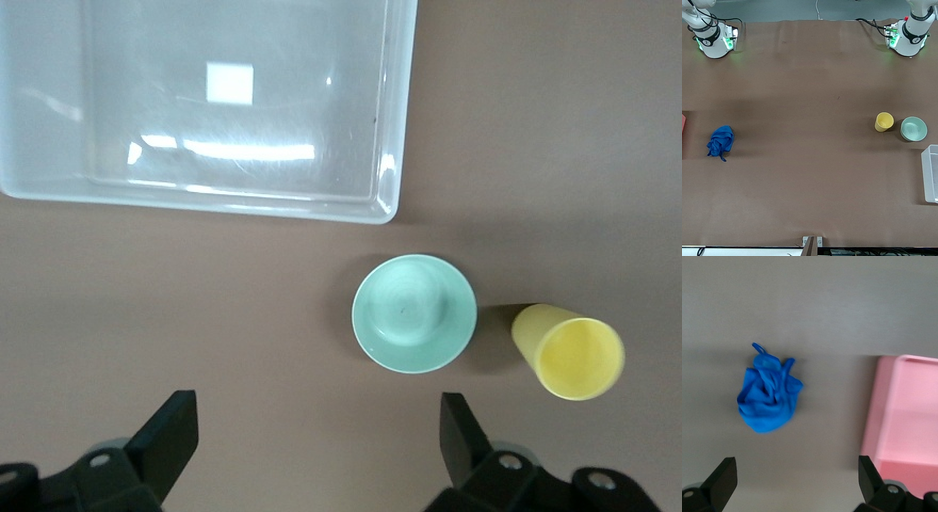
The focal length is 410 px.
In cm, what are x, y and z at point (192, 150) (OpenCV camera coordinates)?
(-15.3, -11.0, 41.4)

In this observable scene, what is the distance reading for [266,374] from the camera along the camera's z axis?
454mm

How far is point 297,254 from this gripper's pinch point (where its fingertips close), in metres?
0.278

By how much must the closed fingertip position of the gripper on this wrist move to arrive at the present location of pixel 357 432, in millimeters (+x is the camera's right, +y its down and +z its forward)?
(25, 132, 301)

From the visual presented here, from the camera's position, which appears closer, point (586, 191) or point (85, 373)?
point (586, 191)

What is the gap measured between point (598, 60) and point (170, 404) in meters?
0.465

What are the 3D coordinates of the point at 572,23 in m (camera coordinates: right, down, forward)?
(0.217, -0.225, 0.389)

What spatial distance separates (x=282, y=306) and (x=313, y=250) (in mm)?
70

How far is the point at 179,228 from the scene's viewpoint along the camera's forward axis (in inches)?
16.80

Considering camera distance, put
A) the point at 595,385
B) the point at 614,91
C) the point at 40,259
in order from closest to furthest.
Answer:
1. the point at 595,385
2. the point at 614,91
3. the point at 40,259

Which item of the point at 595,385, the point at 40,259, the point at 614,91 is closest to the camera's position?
the point at 595,385

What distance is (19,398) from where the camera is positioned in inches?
18.19

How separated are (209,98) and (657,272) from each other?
0.492 m

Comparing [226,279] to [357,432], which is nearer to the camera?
[226,279]

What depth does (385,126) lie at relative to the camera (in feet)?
1.275

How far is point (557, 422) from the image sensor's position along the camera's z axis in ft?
1.512

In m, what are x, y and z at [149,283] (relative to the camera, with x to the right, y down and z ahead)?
(-0.207, 0.024, 0.437)

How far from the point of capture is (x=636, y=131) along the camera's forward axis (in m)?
0.405

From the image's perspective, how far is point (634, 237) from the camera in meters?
0.423

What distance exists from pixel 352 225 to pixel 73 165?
0.281m

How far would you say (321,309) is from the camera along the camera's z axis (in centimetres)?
44.1

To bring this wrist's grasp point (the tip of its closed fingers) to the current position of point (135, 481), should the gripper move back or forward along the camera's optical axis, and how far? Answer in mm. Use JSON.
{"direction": "back", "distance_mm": 72}

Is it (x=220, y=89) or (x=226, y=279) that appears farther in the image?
(x=226, y=279)

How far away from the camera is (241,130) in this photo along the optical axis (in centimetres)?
40.9

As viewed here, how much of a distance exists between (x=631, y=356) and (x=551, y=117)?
0.272 meters

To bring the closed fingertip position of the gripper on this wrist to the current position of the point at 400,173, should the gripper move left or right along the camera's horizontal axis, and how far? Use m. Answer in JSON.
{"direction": "right", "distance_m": 0.054}
